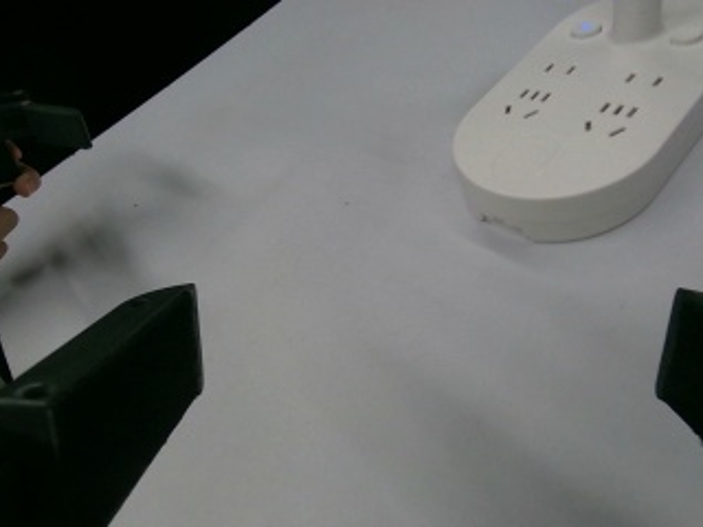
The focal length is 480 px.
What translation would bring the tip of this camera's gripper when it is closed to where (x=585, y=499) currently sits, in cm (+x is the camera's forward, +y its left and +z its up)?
(3.9, -6.1, -7.1)

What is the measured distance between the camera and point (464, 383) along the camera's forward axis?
7.60 inches

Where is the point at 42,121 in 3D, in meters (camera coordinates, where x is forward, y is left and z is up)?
(0.317, 0.198, 0.091)

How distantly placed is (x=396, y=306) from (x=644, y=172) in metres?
0.12

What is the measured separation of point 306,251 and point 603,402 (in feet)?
0.57

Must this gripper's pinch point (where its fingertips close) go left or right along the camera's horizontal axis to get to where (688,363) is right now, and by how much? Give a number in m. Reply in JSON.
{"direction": "right", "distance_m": 0.045}

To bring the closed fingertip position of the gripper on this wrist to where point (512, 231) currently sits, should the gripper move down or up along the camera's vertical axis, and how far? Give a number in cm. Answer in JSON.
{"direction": "up", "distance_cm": 2.2}

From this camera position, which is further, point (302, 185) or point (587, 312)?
point (302, 185)

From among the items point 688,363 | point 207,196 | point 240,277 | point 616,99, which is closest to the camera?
point 688,363

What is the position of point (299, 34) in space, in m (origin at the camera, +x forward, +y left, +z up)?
(0.498, 0.053, 0.239)

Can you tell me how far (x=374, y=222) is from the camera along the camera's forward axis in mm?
275

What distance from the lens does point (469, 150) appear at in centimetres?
23.5

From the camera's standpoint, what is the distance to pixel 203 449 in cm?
22.6

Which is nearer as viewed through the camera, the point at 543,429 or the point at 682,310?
the point at 682,310

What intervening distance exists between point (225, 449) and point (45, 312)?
21.6 cm

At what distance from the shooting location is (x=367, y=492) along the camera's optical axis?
0.597 feet

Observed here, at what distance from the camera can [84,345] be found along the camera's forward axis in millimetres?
72

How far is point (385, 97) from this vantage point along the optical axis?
35.6 centimetres

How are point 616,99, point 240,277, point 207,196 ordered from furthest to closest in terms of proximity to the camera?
point 207,196, point 240,277, point 616,99

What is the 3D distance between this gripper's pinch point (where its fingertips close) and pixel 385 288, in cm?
13.0

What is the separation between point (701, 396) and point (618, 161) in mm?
142

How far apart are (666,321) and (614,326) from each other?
0.061 feet

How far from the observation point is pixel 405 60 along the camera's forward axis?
1.242ft

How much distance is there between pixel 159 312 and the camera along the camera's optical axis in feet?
0.27

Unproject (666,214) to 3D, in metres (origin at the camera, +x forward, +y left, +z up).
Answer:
(0.202, -0.139, 0.022)

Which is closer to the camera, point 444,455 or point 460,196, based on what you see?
point 444,455

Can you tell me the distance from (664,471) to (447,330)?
0.309 ft
